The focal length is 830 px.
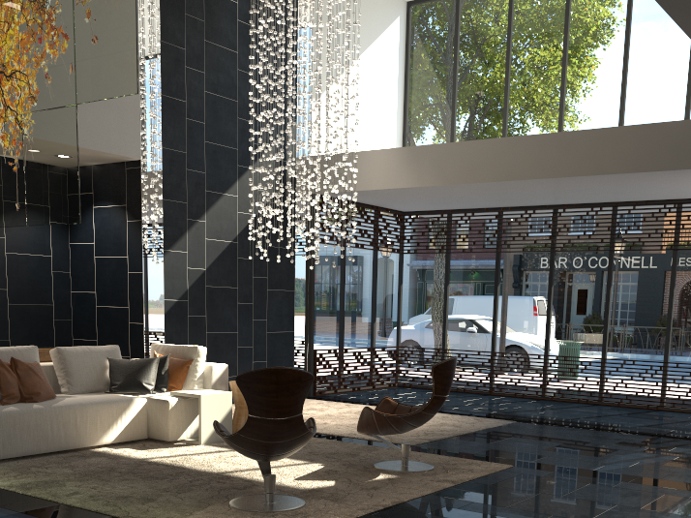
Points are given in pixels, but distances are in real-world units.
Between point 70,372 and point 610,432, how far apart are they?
5.64 metres

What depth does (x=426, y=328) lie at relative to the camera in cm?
1345

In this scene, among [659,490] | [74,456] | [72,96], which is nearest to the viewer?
[72,96]

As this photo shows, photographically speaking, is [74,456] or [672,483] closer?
[672,483]

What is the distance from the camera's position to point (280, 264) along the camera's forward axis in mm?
11475

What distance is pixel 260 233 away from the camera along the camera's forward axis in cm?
996

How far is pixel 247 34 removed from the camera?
1111 cm

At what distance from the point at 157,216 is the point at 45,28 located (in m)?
5.31

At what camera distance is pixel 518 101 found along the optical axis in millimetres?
12812

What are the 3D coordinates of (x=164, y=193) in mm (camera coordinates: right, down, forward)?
(-2038, -698, 9909)

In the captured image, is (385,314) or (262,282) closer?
(262,282)

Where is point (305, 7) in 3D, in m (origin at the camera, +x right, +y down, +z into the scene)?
(-0.46, -2.91, 10.92)

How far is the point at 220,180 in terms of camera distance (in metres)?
10.6

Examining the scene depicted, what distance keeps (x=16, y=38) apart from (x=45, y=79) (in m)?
0.32

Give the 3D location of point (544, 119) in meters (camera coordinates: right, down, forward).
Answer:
(2.84, -1.93, 12.55)

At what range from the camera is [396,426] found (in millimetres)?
6433

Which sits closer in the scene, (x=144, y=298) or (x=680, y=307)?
(x=144, y=298)

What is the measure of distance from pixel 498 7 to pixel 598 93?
2.08m

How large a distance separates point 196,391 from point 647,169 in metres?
5.33

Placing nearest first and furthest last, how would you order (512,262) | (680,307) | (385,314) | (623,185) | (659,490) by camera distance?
1. (659,490)
2. (623,185)
3. (680,307)
4. (512,262)
5. (385,314)

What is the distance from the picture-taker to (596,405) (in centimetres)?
1164

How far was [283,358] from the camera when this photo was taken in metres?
11.5

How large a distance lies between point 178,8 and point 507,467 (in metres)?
6.46
